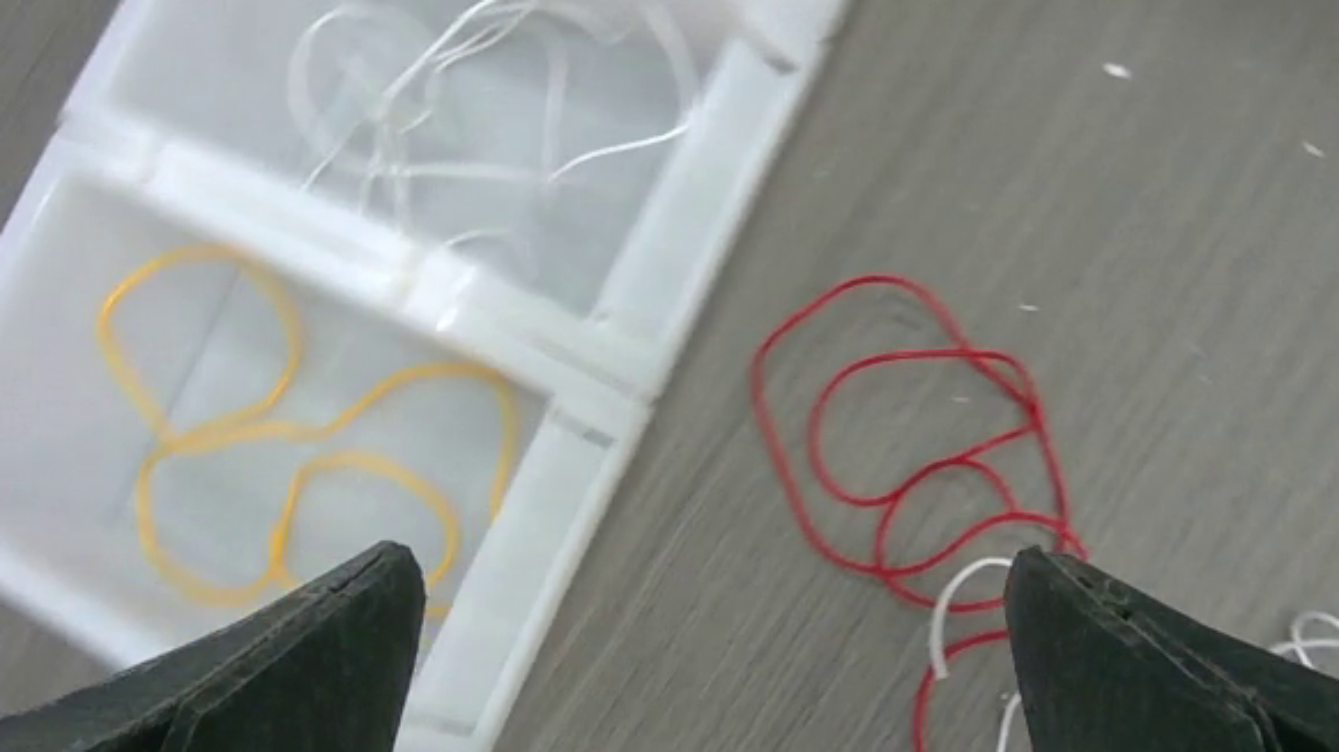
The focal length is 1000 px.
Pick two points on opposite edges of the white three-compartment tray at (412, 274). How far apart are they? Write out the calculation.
Physical size ≈ 18.7 cm
Edge pixels: (81, 76), (673, 359)
Apparent size = √((673 - 81)² + (359 - 76)²) = 656 px
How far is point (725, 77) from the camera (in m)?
0.283
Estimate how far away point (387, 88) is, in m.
0.351
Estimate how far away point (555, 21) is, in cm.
33.6
